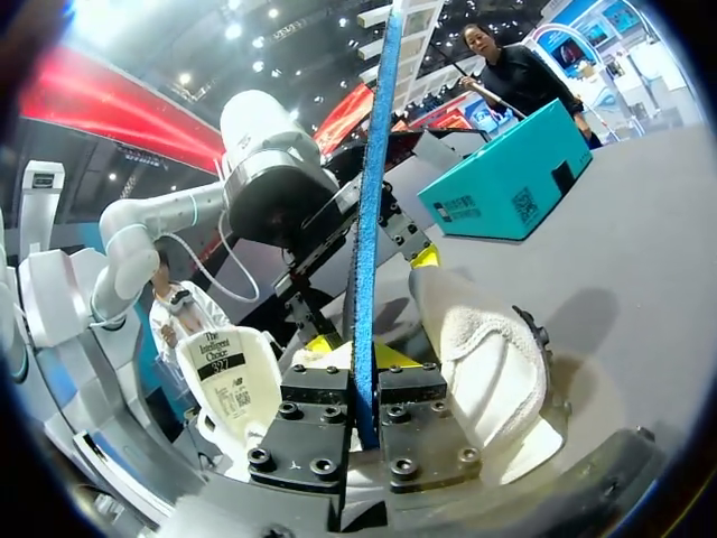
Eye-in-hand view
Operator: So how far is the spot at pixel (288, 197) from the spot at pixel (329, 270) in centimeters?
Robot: about 245.6 centimetres
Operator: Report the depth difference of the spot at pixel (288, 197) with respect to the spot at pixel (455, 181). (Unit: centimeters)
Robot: about -22.0 centimetres
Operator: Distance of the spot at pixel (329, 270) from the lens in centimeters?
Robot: about 259.0 centimetres
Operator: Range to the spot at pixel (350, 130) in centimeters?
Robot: about 594.3 centimetres
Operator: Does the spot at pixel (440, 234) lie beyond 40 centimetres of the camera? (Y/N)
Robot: Y
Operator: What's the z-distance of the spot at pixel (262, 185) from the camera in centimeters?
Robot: about 13.7 centimetres
